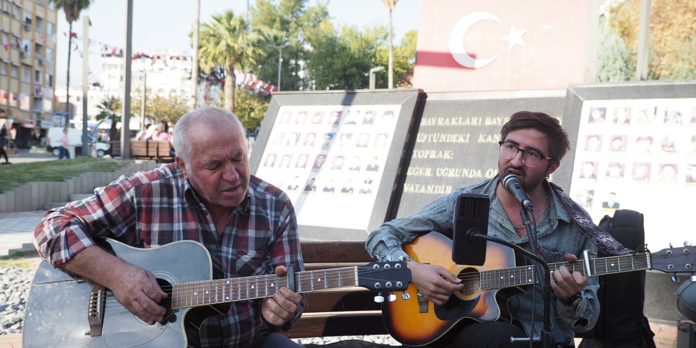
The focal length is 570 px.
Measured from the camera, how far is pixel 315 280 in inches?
102

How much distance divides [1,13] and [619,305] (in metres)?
56.6

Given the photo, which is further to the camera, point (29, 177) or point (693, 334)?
point (29, 177)

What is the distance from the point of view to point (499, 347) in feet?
8.79

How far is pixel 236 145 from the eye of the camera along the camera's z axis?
2.75 metres

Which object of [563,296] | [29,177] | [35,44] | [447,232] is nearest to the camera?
[563,296]

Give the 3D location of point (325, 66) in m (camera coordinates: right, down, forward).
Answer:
(-1.83, -8.91, 47.50)

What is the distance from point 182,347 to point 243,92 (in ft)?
151

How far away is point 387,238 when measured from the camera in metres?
3.17

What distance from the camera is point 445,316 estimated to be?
2.94 meters

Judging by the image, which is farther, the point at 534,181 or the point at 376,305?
the point at 376,305

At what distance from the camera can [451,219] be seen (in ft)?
10.6

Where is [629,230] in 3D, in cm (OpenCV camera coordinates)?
(161, 32, 327)

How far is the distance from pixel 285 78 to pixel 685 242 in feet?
175

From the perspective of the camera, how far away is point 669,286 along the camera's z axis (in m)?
4.51

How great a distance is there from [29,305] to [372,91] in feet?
14.4

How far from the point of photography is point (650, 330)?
10.8 ft

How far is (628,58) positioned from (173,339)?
23.7 m

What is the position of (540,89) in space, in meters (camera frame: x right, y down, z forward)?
(1.92, -0.84, 5.69)

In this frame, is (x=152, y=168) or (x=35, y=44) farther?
(x=35, y=44)

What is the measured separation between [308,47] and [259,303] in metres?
57.9

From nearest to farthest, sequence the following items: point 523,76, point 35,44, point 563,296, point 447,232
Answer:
1. point 563,296
2. point 447,232
3. point 523,76
4. point 35,44

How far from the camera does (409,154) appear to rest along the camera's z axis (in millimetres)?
6035
